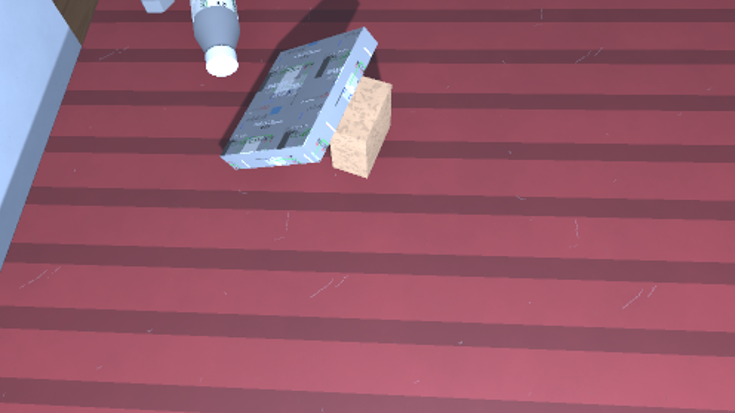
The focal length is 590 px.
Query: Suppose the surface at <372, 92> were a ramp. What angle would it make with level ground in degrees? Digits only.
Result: 0
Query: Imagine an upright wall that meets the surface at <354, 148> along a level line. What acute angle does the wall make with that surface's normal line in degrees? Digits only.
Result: 90
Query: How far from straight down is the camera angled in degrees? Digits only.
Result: 26
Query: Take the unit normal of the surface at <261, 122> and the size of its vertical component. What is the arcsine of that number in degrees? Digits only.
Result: 53
